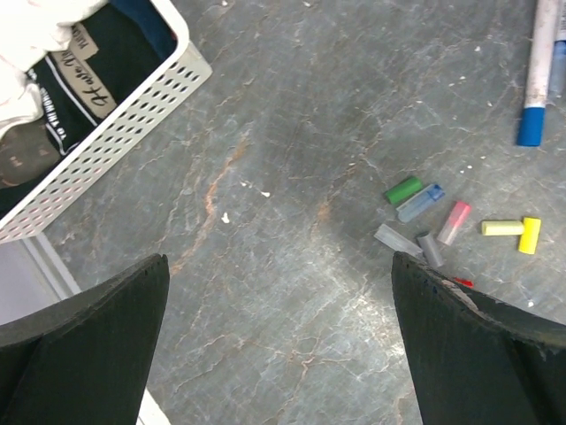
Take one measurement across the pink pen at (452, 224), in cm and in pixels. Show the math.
Actual span ≈ 3.9 cm
Endpoints: (443, 242), (465, 203)
Span in the image = sqrt((465 - 443)^2 + (242 - 203)^2) = 45 px
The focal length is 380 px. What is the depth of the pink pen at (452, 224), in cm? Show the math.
Depth = focal length * actual span / span in the image = 380 * 3.9 / 45 = 32.9 cm
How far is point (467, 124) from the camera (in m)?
0.332
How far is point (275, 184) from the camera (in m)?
0.367
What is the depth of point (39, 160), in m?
0.319
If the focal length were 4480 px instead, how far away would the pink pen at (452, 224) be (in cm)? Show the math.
Depth = focal length * actual span / span in the image = 4480 * 3.9 / 45 = 388.3 cm
